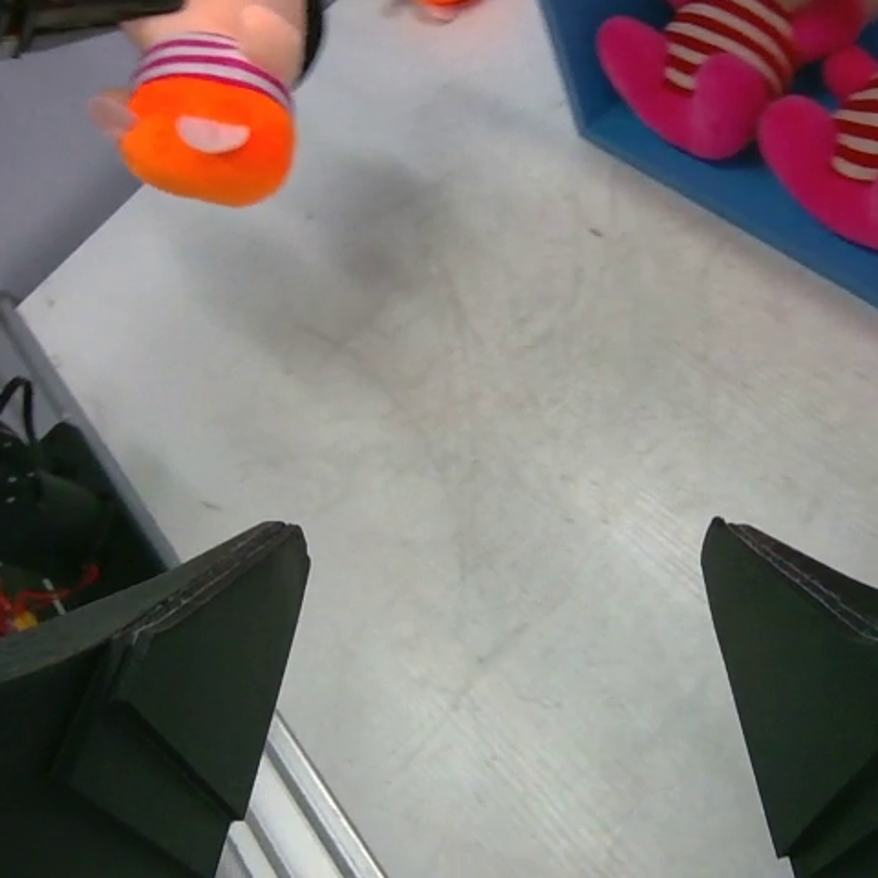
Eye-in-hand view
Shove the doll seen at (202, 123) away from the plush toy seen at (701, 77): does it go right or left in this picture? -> left
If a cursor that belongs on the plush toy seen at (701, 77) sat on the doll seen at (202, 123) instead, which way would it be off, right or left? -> left
